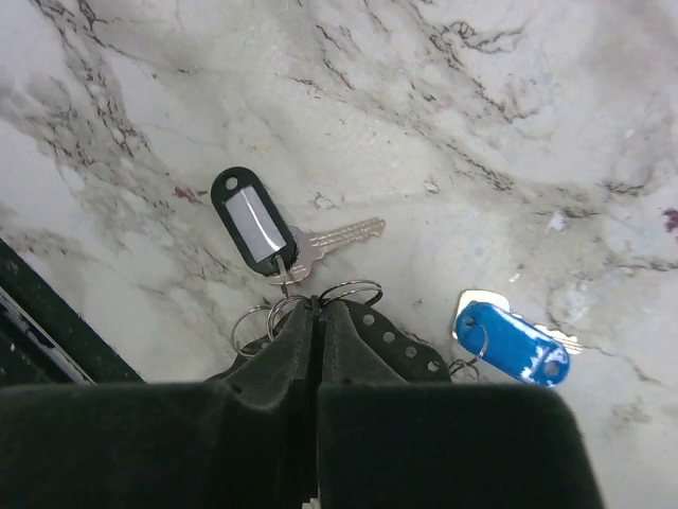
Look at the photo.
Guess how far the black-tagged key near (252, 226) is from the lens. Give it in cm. 17.3 centimeters.
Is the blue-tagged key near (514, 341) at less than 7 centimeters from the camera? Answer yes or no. No.
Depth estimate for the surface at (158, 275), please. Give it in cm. 18.2 centimeters.
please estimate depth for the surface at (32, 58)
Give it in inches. 7.0 inches.
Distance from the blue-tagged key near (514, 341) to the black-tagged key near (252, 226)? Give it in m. 0.117 meters.
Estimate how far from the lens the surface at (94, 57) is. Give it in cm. 17.6 centimeters.
